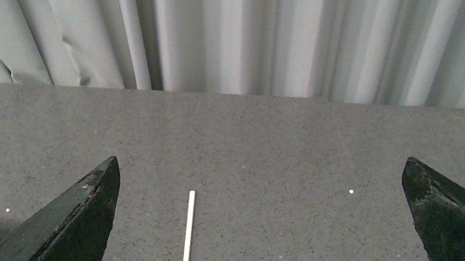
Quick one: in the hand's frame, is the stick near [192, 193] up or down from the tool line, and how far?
Down: 28.3 cm.
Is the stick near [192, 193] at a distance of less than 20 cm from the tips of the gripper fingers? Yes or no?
No.
